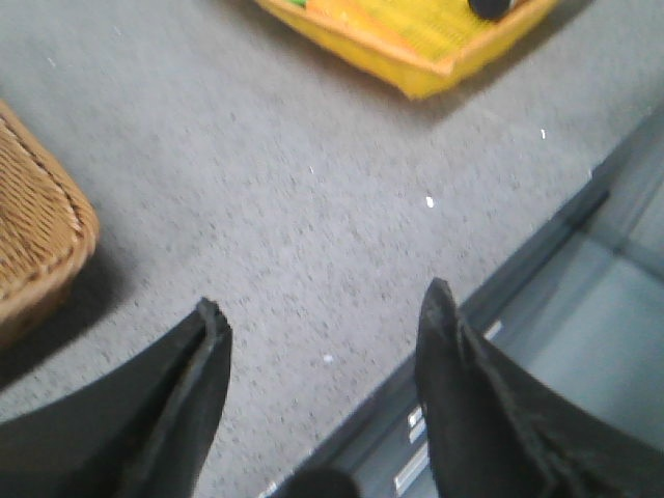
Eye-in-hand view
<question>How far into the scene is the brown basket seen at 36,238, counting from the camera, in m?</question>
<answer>About 0.328 m from the camera.</answer>
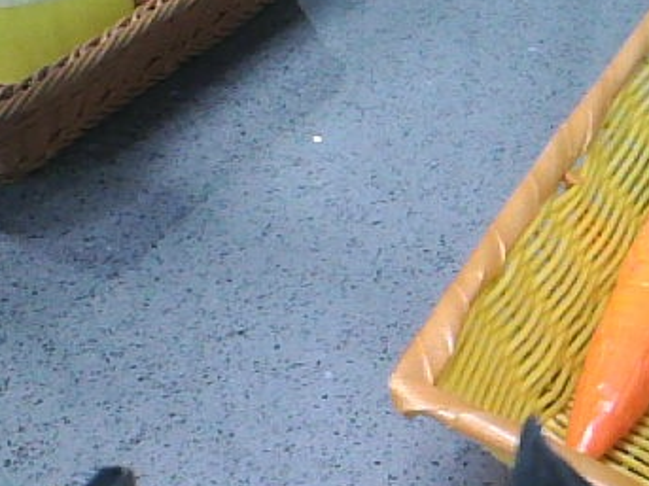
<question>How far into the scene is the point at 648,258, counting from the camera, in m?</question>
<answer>About 0.364 m from the camera.</answer>
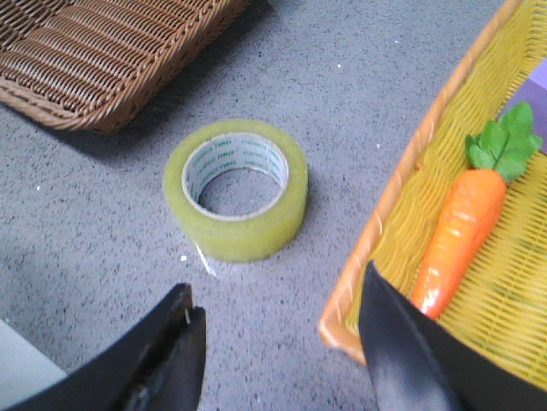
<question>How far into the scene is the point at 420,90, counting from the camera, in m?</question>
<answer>About 0.424 m from the camera.</answer>
